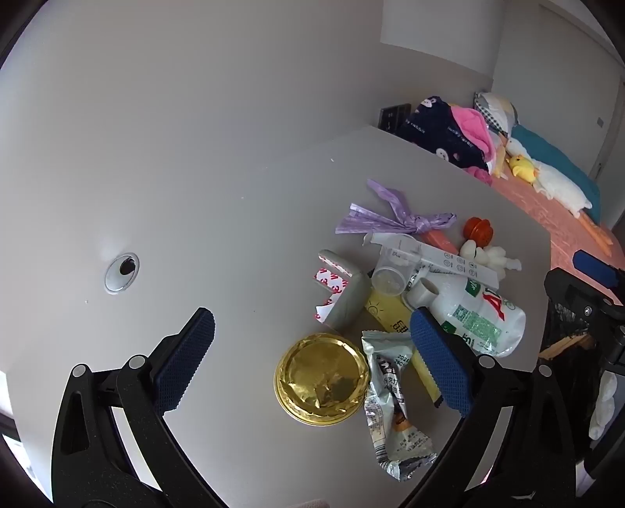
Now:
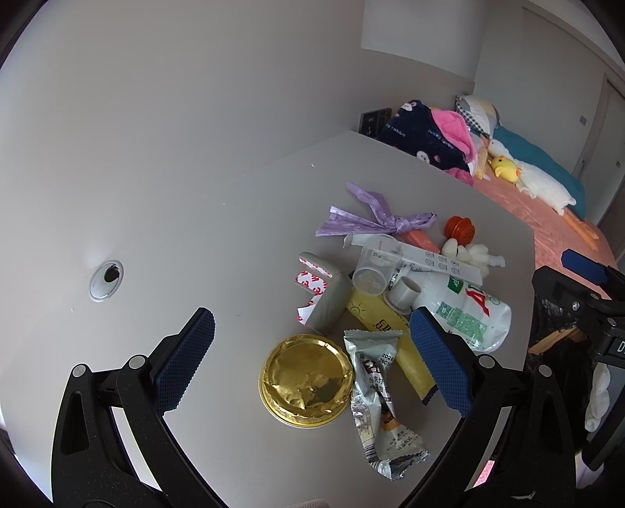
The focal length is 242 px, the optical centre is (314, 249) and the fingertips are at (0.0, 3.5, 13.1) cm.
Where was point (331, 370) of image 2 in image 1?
[347, 370]
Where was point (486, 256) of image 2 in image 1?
[503, 258]
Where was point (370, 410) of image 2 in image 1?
[383, 410]
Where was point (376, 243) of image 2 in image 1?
[396, 242]
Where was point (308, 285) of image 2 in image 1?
[326, 283]
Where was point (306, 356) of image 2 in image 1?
[323, 355]
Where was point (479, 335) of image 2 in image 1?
[493, 339]
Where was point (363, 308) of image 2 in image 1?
[382, 308]
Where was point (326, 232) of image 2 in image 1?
[346, 230]
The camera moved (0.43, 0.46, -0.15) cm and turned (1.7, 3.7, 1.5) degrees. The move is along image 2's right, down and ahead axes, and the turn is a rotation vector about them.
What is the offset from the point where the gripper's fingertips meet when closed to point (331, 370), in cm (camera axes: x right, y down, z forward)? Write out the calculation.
Same point in image 1: (347, 370)
Lens distortion: too large to triangulate
Estimated depth ≈ 16.0 cm
Right of the camera ≈ 1.2 cm
Down from the camera ≈ 8.8 cm
Offset = (right, down, depth) - fingertips = (1.2, 8.8, 16.0) - (0.0, 3.5, 13.1) = (1.2, 5.3, 2.9) cm
Is that point where the fingertips would close? no
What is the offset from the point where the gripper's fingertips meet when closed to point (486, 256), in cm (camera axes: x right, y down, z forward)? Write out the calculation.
Same point in image 1: (503, 258)
Lens distortion: too large to triangulate
Estimated depth ≈ 25.7 cm
Right of the camera ≈ 22.5 cm
Down from the camera ≈ 0.9 cm
Offset = (right, down, depth) - fingertips = (22.5, 0.9, 25.7) - (0.0, 3.5, 13.1) = (22.5, -2.6, 12.6) cm
Is that point where the fingertips would close? no
